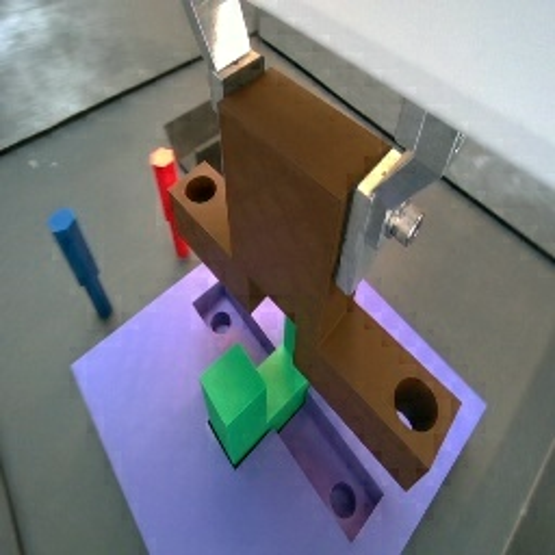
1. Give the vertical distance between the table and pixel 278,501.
53mm
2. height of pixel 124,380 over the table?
54mm
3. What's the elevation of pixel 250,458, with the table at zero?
53mm
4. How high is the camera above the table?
295mm
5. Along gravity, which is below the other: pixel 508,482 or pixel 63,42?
Pixel 508,482
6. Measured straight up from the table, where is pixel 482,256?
0mm
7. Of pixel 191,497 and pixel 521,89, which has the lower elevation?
Pixel 191,497
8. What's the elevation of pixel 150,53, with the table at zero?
28mm
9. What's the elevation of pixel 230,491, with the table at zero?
53mm
